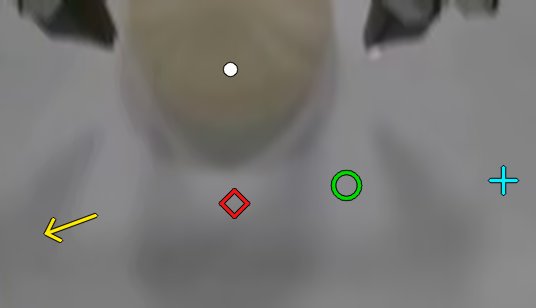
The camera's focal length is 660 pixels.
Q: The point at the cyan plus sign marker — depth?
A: 259 mm
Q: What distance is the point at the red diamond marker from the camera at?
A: 266 mm
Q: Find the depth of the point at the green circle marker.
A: 264 mm
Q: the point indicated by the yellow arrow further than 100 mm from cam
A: Yep
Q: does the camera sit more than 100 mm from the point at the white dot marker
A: Yep
